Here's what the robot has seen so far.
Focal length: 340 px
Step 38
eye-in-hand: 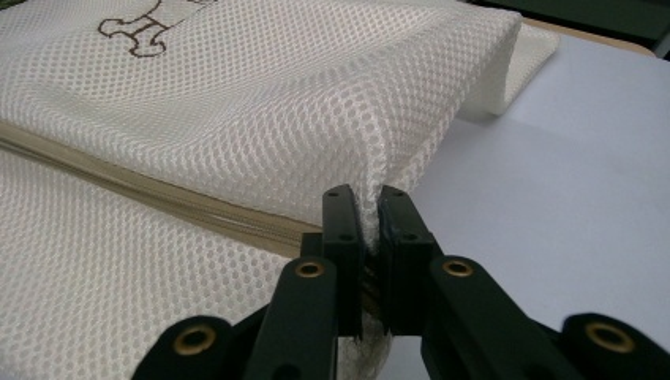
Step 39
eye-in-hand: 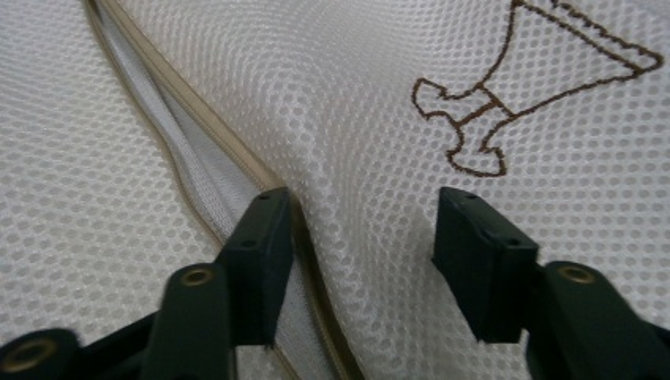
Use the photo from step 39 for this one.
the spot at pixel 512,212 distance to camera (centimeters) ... 11.8
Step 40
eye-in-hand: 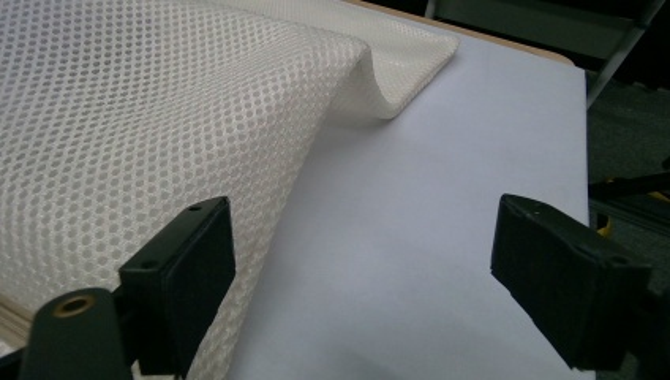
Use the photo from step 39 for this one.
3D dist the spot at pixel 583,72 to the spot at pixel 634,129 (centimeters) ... 4.0
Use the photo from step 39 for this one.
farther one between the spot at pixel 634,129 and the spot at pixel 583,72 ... spot at pixel 583,72
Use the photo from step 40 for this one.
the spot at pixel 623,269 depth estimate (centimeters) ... 6.1
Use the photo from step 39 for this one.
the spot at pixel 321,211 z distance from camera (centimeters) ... 10.3
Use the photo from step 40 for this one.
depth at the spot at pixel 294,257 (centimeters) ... 16.9
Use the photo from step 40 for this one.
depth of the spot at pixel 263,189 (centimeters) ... 14.1
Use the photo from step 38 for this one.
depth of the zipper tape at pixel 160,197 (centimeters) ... 16.6
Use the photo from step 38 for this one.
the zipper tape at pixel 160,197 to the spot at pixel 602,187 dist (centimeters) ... 26.0
